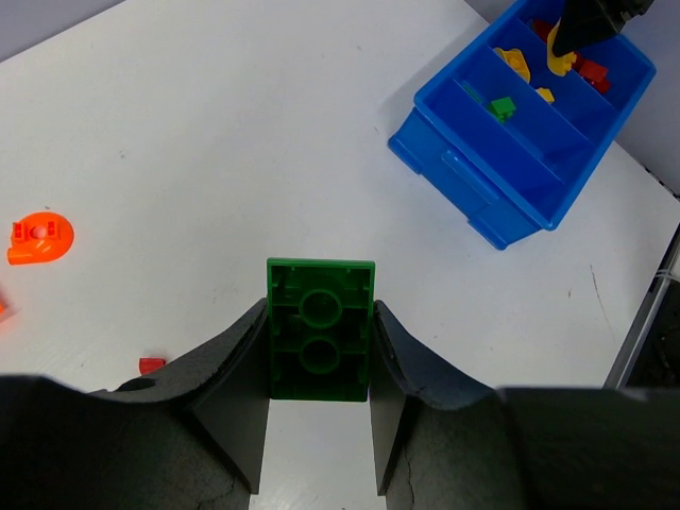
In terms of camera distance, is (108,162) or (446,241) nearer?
(108,162)

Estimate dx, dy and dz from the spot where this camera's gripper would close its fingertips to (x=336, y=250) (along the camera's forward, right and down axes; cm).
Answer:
(28.8, 0.4, -2.5)

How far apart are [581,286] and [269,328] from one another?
505 millimetres

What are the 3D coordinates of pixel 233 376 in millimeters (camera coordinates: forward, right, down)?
(85, -22, 24)

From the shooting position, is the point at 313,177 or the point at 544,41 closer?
the point at 313,177

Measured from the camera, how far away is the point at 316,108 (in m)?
0.482

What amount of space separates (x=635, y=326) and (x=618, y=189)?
0.643 feet

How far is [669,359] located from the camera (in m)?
0.492

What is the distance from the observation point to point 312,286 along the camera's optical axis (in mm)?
125

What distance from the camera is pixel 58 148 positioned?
0.390 meters

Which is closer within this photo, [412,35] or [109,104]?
[109,104]

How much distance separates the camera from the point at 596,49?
568 millimetres

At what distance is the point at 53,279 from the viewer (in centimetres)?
35.6

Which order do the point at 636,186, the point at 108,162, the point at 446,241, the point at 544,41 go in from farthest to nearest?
1. the point at 636,186
2. the point at 544,41
3. the point at 446,241
4. the point at 108,162

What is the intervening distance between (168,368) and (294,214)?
1.172ft

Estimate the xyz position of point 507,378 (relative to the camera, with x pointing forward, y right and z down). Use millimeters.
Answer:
(448, 183, 131)

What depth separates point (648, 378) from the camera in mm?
488

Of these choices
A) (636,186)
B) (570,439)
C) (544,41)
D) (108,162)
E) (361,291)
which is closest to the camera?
(570,439)

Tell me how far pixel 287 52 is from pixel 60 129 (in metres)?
0.260

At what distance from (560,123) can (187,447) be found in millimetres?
575

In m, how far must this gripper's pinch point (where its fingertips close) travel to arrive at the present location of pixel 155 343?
0.271

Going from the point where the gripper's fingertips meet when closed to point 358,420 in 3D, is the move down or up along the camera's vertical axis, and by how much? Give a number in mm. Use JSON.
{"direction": "down", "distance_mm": 136}

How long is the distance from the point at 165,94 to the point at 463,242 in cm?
36.7

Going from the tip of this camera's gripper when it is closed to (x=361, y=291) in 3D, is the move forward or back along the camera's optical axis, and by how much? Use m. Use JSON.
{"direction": "back", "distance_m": 0.025}

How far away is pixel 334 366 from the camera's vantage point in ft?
0.412

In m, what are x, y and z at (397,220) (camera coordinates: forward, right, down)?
(0.468, 0.067, -0.042)

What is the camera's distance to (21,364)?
1.088 ft
